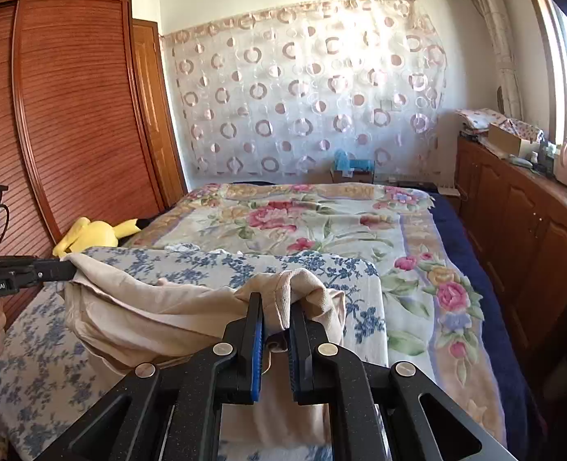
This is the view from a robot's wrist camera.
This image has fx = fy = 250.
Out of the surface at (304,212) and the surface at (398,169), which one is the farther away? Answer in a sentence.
The farther one is the surface at (398,169).

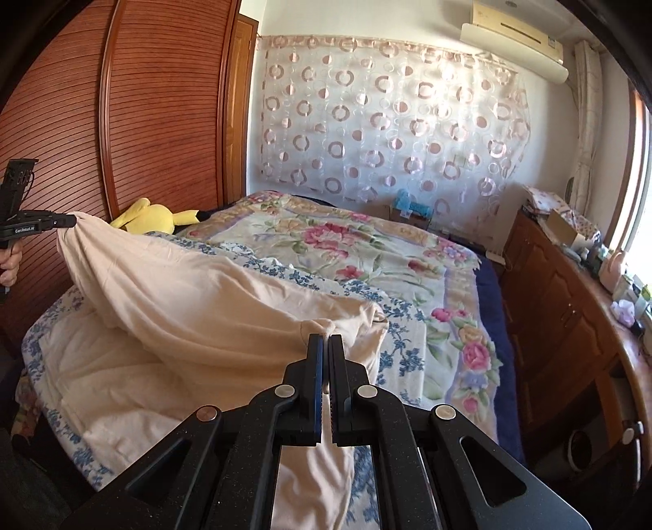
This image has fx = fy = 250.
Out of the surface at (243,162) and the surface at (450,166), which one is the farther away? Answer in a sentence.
The farther one is the surface at (243,162).

